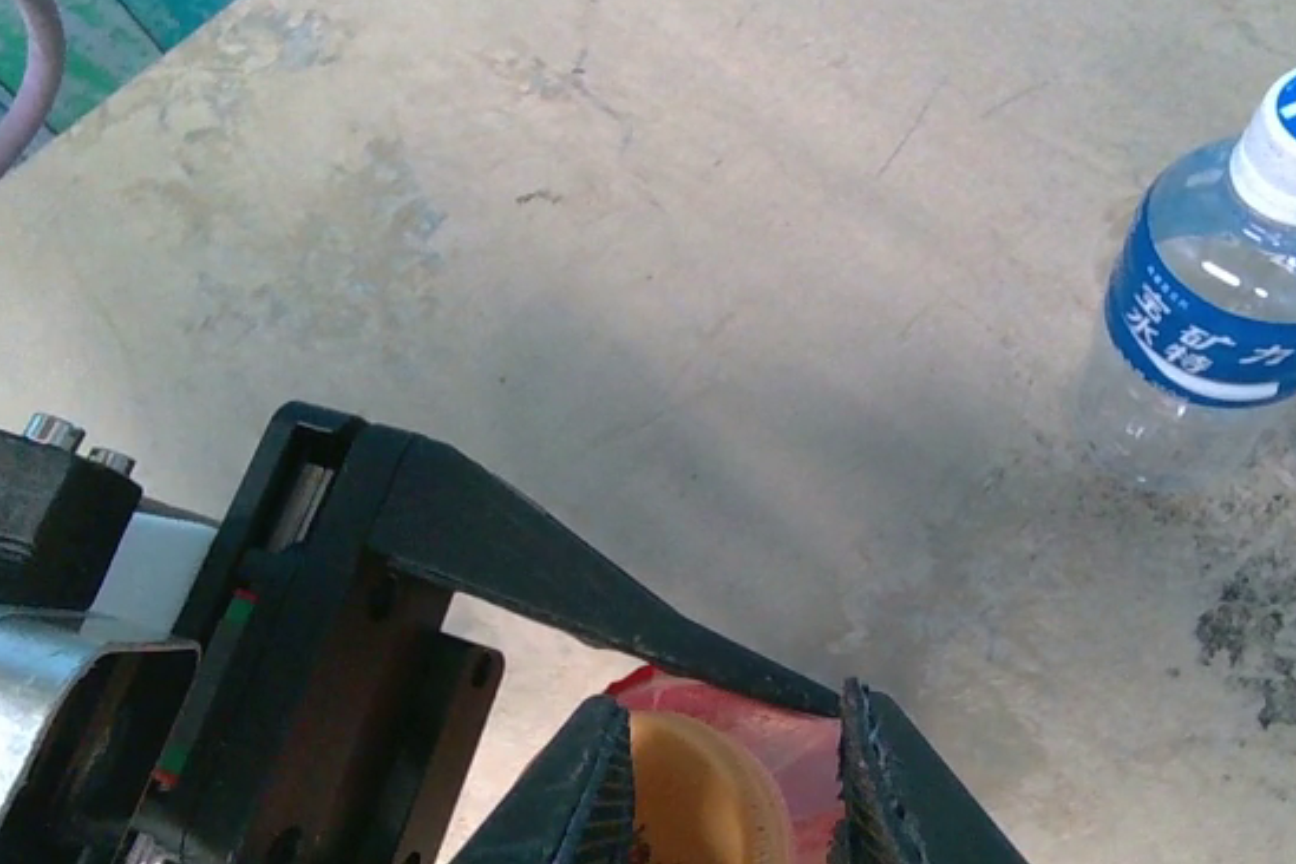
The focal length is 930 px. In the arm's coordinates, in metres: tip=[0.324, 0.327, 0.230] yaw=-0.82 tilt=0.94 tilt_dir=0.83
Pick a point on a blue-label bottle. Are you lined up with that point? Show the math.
Blue-label bottle: at (1257, 265)
Spot straight below the gripper: (747, 755)
Gap right in the image ≈ 0.116 m
Gap up in the image ≈ 0.120 m
Image right, in the arm's axes = (cos(yaw), sin(yaw)) = (cos(-0.82), sin(-0.82)) = (0.682, -0.731)
Image up, in the arm's axes = (-sin(yaw), cos(yaw)) = (0.731, 0.682)
Move = gap right · image right + gap up · image up = 0.116 · (0.682, -0.731) + 0.120 · (0.731, 0.682) = (0.167, -0.003) m
Target = tip + move = (0.324, 0.327) + (0.167, -0.003) = (0.491, 0.324) m
Distance to move = √(0.167² + (-0.003)²) = 0.167 m
Lined up (within 0.02 m)? 0.167 ≥ 0.02, so no
